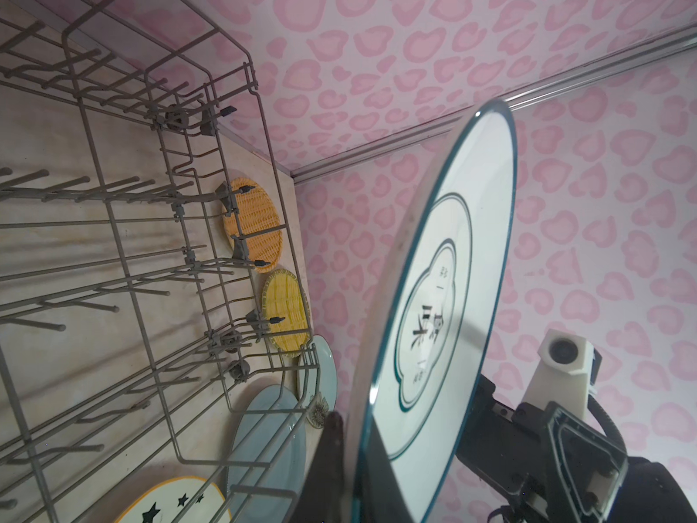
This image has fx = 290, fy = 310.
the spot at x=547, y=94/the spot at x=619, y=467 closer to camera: The spot at x=619, y=467
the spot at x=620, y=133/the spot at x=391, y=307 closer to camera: The spot at x=391, y=307
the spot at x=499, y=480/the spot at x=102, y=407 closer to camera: The spot at x=499, y=480
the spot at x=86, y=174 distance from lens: 32.6 centimetres
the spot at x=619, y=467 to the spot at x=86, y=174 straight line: 53.1 centimetres
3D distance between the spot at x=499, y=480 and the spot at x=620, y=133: 74.5 centimetres
